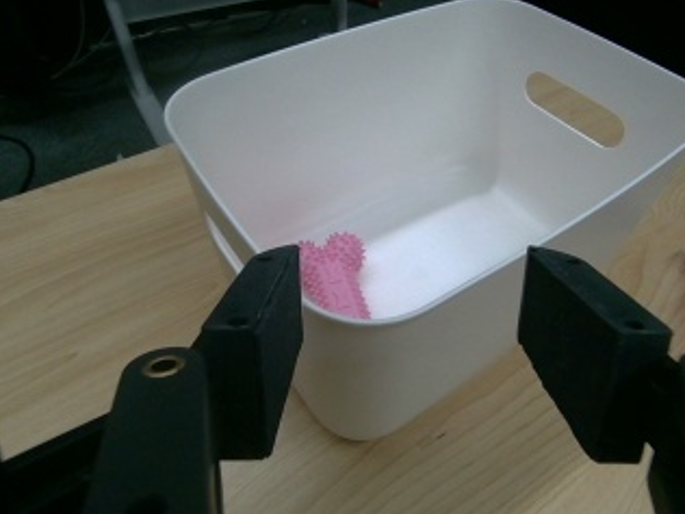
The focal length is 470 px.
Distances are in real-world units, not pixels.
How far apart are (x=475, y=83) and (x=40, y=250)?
14.03 inches

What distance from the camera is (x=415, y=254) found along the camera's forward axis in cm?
36.1

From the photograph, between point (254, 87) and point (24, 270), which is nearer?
point (254, 87)

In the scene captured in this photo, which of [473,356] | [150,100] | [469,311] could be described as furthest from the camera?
[150,100]

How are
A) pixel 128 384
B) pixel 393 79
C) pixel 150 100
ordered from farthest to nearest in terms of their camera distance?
1. pixel 150 100
2. pixel 393 79
3. pixel 128 384

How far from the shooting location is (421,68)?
33.9 cm

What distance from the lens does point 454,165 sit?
0.409 meters

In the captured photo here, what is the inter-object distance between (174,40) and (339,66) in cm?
191.5

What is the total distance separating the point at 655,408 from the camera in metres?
0.068

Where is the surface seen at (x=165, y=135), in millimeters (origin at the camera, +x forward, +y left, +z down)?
(1454, 534, -369)

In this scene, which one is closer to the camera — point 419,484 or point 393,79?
point 419,484

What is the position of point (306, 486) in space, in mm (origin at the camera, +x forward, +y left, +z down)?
(261, 19, 127)

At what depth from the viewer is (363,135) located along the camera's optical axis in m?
0.347

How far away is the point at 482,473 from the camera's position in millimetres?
265

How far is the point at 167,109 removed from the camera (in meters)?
0.233

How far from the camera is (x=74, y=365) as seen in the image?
1.001 ft

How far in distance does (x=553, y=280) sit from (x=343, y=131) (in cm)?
26.7

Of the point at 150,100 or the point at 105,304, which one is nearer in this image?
the point at 105,304

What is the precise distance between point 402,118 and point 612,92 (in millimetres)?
144

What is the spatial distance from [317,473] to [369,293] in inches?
4.90

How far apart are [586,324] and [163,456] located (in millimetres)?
66

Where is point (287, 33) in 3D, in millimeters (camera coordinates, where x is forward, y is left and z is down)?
(1989, 230, -941)

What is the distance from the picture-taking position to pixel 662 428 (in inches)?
2.61
